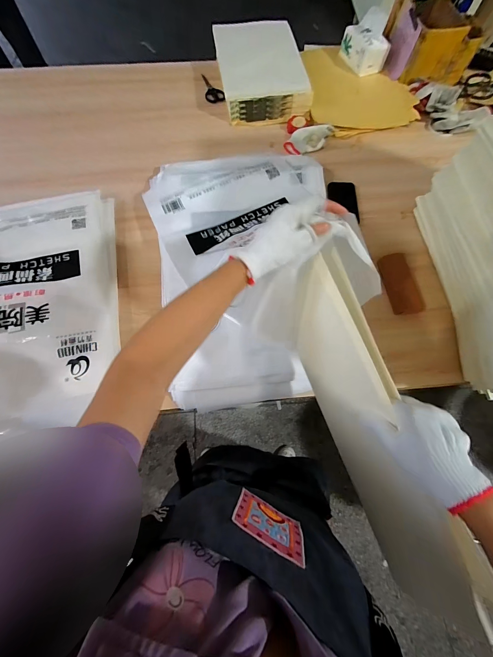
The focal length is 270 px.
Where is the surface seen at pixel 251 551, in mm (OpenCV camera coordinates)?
(4, 203, 248)

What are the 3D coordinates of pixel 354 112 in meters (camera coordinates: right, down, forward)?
(0.347, -0.696, 0.877)

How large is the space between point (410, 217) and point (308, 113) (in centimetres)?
46.8

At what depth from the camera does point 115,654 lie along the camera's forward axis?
0.144 meters

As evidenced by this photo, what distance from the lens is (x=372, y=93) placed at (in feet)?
2.879

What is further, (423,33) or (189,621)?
(423,33)

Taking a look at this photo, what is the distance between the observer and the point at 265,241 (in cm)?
35.8

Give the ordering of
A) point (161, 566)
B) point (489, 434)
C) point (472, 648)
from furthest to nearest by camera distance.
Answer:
point (489, 434) > point (472, 648) > point (161, 566)

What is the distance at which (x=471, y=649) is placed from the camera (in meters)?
1.023

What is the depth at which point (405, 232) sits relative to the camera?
2.529 feet

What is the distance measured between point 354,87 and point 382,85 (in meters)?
0.086

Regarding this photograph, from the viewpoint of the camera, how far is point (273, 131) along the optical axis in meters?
0.859

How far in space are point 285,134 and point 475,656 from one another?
198.0 centimetres

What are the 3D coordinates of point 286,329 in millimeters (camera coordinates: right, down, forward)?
(67, 2, 451)

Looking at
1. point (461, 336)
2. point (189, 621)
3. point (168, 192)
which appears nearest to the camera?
point (189, 621)

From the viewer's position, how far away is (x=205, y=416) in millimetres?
1346

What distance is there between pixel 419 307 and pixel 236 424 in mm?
975

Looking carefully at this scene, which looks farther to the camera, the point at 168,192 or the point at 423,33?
the point at 423,33

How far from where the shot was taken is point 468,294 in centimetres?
59.0

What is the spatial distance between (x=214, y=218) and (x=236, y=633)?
2.370 ft

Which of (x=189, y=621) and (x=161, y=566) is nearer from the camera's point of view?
(x=189, y=621)

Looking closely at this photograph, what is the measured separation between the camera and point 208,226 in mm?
698

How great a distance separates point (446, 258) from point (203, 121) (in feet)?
2.718
